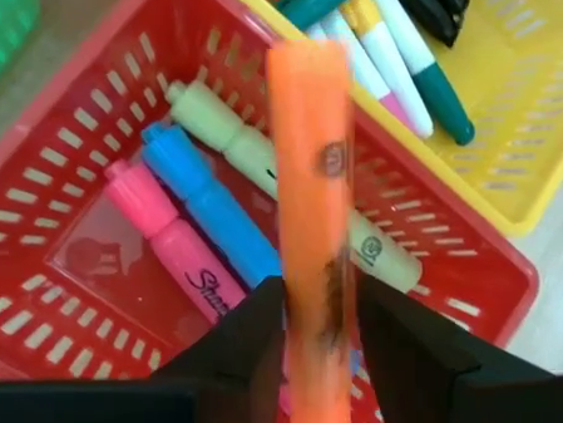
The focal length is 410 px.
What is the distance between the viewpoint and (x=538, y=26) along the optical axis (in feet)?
0.583

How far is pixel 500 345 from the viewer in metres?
0.123

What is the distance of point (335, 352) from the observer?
0.091 m

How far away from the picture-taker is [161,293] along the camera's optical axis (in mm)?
156

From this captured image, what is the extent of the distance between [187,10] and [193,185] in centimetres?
5.4

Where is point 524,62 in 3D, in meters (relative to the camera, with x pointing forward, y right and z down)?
(0.184, 0.110, -0.067)

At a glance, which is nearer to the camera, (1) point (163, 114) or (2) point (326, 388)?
(2) point (326, 388)

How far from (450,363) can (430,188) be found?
64 mm

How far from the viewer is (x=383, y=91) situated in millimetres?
159

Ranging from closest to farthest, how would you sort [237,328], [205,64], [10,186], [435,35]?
[237,328]
[10,186]
[205,64]
[435,35]

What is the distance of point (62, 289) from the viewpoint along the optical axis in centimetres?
14.1

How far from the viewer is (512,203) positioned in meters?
0.132

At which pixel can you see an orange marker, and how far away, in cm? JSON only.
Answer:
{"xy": [310, 165], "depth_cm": 7.9}

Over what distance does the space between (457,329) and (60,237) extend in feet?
0.442

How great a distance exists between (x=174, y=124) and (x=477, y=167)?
0.118 meters

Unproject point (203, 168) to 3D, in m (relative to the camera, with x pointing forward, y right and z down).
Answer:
(0.141, -0.027, -0.015)

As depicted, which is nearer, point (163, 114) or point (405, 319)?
point (405, 319)

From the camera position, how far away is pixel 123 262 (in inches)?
6.01
